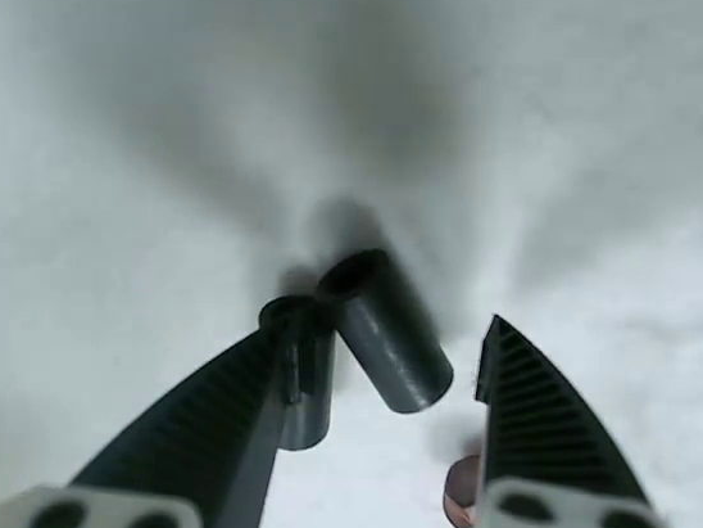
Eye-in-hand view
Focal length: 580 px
depth reading for the spot at (26, 177) (centimetres): 12.6
camera range to the spot at (135, 274) (centimetres): 13.7
farther object (the spot at (663, 125) | the spot at (450, 303)): spot at (450, 303)
